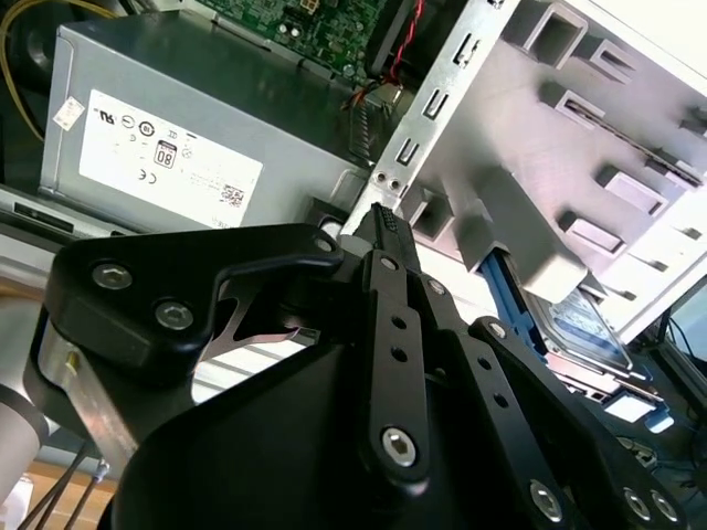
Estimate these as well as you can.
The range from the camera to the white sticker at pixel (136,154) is 199 millimeters.
